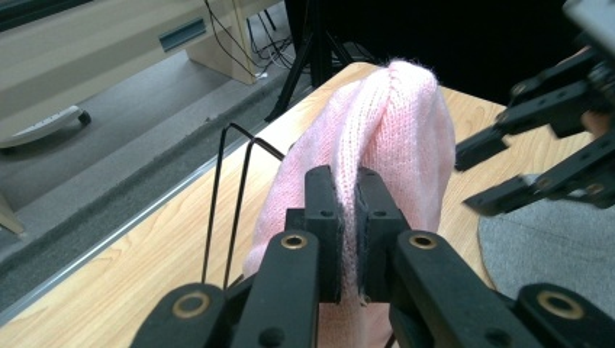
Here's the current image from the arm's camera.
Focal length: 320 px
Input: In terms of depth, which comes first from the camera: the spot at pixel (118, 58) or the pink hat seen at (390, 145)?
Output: pink hat seen at (390, 145)
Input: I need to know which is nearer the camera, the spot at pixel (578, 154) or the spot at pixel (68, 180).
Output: spot at pixel (578, 154)
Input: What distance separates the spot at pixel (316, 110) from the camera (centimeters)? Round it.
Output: 51
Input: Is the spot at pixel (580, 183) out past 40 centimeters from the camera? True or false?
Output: false
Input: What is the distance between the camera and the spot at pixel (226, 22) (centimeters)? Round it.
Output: 142
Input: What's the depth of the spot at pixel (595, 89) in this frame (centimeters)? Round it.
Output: 18
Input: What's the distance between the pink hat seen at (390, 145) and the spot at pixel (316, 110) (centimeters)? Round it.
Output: 40
